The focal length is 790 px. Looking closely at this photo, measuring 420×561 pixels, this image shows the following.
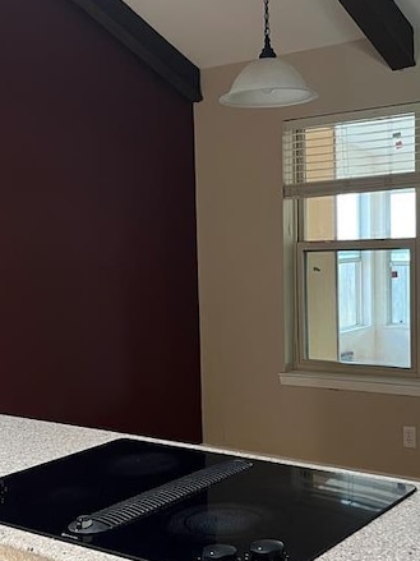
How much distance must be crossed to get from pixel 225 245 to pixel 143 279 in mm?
607

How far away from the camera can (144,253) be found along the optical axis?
4.45 meters

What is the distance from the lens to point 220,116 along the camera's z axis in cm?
472

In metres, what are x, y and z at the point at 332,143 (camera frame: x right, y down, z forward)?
(0.69, -0.76, 4.45)

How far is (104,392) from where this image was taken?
417cm

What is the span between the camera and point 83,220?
4.05 metres

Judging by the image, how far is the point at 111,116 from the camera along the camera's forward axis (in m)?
4.22

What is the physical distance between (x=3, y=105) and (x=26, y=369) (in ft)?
4.05

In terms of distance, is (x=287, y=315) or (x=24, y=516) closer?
(x=24, y=516)

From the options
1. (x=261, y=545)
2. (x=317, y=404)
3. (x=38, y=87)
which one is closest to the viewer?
(x=261, y=545)

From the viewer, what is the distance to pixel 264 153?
15.1 ft

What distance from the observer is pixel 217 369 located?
15.9ft

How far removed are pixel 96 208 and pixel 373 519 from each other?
3.09 meters

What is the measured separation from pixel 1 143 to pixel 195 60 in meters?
1.52

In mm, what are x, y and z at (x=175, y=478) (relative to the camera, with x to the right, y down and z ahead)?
(-67, 383, 1514)

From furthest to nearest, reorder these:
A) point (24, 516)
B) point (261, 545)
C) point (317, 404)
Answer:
1. point (317, 404)
2. point (24, 516)
3. point (261, 545)

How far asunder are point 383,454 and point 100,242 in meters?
1.91

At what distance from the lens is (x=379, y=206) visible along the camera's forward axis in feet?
14.4

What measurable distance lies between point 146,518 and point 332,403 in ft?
10.8

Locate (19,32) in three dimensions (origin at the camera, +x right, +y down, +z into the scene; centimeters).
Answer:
(-89, -116, 373)

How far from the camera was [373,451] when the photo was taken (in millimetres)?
4318

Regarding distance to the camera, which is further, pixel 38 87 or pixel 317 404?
pixel 317 404
